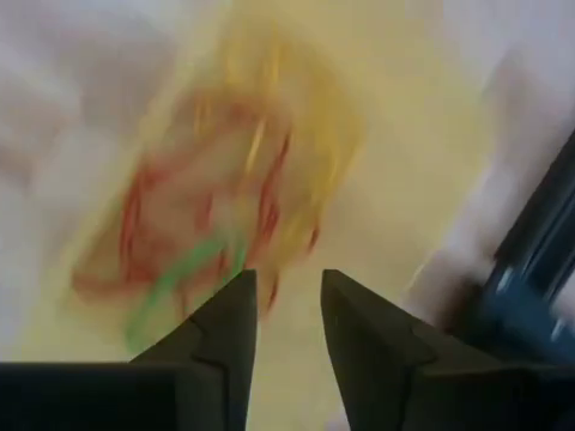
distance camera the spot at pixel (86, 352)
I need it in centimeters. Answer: It's roughly 17.9 cm from the lens.
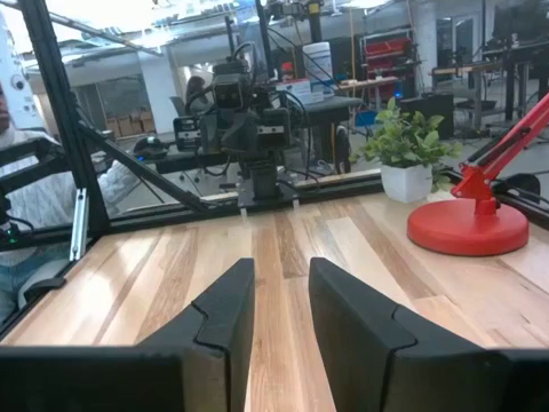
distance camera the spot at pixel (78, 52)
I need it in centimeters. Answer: It's roughly 391.9 cm from the lens.
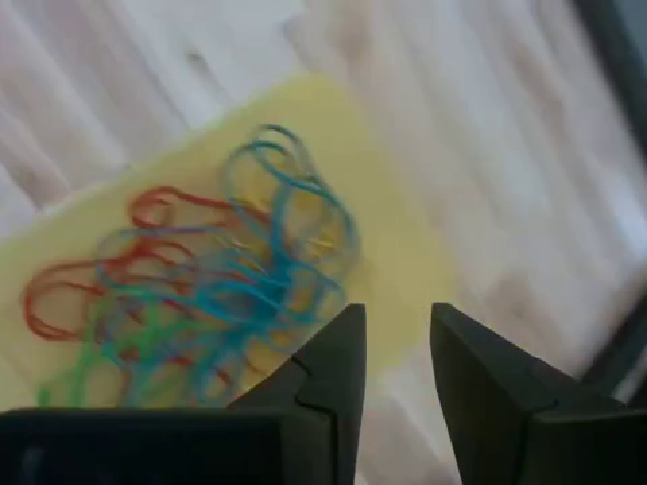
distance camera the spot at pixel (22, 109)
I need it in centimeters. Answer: It's roughly 20.5 cm from the lens.
